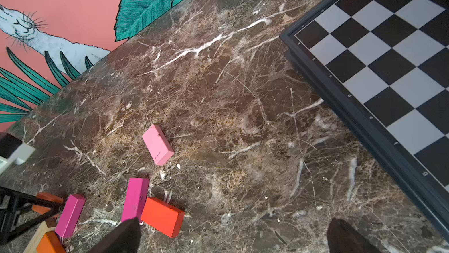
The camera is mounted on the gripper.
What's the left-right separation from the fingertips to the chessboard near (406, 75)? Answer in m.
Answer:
It's 0.161 meters right.
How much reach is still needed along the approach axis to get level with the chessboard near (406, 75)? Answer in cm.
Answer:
Around 11.6 centimeters to go.
